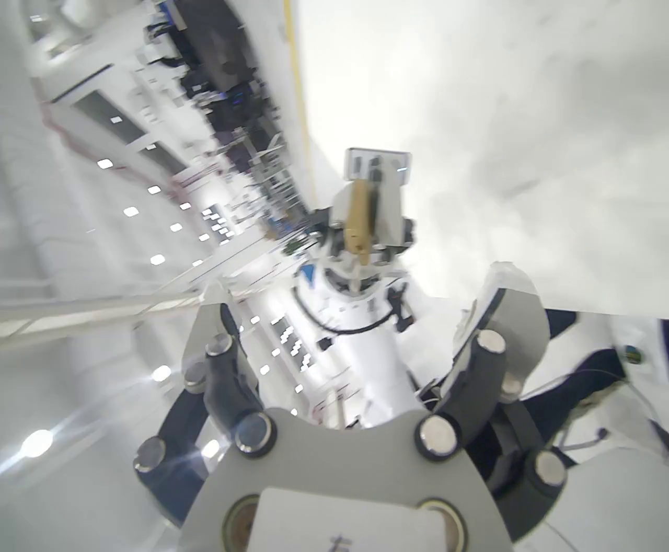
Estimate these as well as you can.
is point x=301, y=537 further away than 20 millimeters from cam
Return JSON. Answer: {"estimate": true}
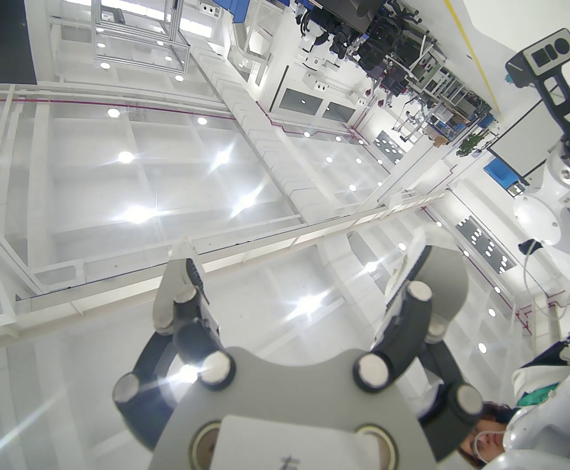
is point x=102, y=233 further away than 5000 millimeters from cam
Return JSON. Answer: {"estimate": false}
